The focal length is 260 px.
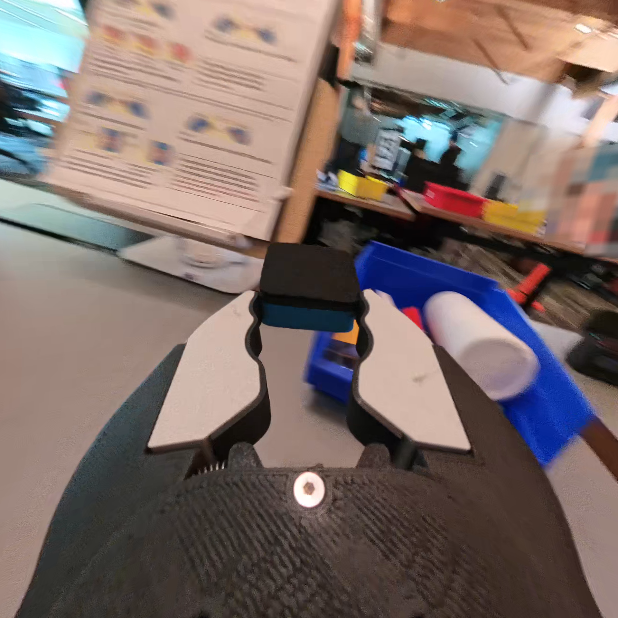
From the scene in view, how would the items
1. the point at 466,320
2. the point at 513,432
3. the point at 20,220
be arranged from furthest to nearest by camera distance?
the point at 20,220, the point at 466,320, the point at 513,432

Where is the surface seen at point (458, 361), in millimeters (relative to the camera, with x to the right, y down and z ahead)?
(145, 51, 253)

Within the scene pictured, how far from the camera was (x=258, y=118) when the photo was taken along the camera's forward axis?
322 mm

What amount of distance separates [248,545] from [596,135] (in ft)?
25.26

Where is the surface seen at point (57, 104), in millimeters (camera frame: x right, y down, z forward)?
(-3771, -3062, 3882)

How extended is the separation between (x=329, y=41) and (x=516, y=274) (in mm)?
4514

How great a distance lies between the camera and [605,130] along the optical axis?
4.64 m

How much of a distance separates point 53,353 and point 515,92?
24.609 ft

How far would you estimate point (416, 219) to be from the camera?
1619mm

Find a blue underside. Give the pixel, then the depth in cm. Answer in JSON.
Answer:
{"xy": [308, 317], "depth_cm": 12.6}

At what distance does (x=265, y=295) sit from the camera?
120 mm

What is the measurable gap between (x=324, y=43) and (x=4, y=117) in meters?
3.99

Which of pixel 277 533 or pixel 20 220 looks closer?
pixel 277 533

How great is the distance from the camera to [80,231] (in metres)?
0.47

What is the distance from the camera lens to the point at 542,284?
1.79m

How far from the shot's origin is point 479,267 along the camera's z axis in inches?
141.83

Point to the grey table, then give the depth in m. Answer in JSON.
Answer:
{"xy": [100, 318], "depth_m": 0.299}

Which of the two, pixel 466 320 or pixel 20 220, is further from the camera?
pixel 20 220

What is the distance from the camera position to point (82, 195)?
31.7 cm
